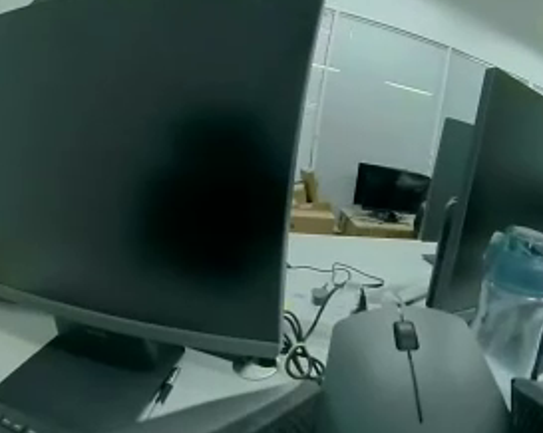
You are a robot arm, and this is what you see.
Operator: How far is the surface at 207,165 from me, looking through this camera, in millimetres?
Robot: ~264 millimetres
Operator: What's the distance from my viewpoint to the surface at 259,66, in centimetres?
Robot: ~24.3 centimetres
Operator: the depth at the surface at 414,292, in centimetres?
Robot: ~63.7 centimetres
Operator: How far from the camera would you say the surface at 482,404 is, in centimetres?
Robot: ~6.1 centimetres
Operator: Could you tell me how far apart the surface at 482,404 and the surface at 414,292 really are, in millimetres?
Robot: ~648 millimetres
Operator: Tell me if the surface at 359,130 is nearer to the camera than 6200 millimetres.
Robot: yes
